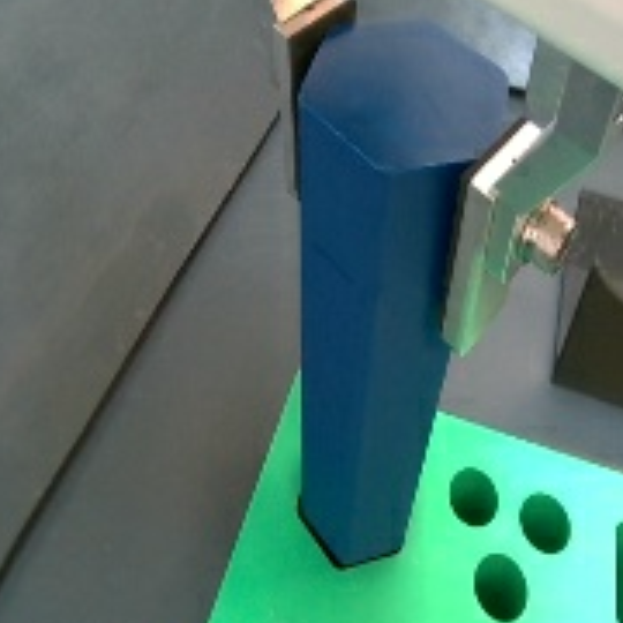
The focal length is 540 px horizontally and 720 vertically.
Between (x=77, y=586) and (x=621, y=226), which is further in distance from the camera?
(x=621, y=226)

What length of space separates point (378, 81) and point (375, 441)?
8.0 centimetres

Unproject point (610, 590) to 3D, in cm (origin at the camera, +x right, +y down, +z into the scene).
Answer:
(12.1, 8.4, 20.5)

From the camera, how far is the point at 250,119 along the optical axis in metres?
0.452

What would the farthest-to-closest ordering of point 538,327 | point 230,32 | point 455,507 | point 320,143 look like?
1. point 230,32
2. point 538,327
3. point 455,507
4. point 320,143

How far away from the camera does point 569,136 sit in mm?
99

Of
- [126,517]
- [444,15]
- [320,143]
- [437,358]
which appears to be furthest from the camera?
[444,15]

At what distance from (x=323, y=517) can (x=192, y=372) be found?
15.3cm

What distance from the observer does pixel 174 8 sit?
41.3cm

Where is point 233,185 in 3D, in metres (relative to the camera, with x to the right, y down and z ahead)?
(-0.059, -0.073, 0.427)

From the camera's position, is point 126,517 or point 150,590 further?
point 126,517

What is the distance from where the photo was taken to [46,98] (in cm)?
33.3

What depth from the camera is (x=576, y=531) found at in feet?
0.718

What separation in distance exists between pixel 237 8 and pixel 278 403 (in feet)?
0.896

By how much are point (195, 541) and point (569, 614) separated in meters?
0.178

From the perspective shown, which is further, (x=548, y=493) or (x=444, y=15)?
(x=444, y=15)

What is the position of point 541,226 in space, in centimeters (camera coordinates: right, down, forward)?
(4.8, -1.3, 11.1)

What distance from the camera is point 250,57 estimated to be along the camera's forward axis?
466 millimetres

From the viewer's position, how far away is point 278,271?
1.237ft

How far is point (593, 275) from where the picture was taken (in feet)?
0.894

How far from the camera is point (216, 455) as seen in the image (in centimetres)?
30.4

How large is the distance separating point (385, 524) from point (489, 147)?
12.3 centimetres

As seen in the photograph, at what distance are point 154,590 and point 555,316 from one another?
10.68 inches
